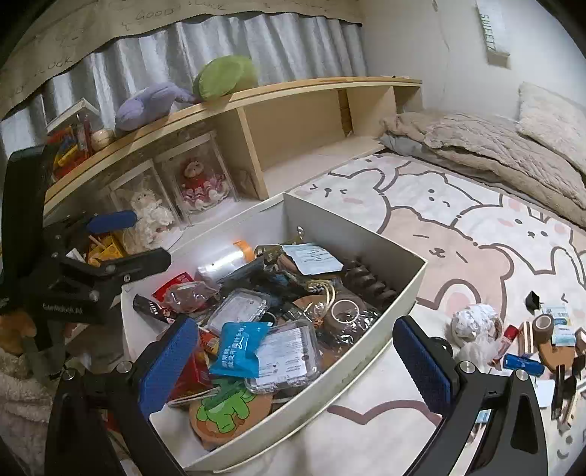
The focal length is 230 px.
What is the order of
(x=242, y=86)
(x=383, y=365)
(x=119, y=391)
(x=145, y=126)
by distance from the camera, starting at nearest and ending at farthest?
(x=119, y=391)
(x=383, y=365)
(x=145, y=126)
(x=242, y=86)

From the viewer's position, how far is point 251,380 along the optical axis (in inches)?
7.07

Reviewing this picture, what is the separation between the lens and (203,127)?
512mm

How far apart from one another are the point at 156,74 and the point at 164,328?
2.468ft

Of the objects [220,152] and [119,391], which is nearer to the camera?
[119,391]

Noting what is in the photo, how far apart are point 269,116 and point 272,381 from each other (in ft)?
2.754

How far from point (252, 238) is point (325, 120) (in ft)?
2.617

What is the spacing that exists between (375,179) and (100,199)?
0.738 metres

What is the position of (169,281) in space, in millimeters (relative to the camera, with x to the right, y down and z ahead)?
(-184, 62, 307)

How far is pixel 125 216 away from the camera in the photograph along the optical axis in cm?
20.0

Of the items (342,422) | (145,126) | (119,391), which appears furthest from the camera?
(145,126)

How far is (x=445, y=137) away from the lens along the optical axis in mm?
618

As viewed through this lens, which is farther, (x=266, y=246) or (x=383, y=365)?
(x=266, y=246)

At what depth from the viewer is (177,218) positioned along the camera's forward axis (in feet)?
1.819

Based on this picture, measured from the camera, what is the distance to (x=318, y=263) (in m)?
0.305

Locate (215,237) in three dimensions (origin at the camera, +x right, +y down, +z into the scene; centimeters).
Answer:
(-11.9, -0.1, 34.3)

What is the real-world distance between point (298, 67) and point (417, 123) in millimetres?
548

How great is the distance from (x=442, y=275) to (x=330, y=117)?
87.2 centimetres

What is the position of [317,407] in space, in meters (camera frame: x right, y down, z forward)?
(0.024, 0.162, 0.179)

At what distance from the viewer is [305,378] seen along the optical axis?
0.173 metres

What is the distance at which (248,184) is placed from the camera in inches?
23.40

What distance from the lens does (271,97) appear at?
1.611ft

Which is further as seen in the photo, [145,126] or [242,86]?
[242,86]
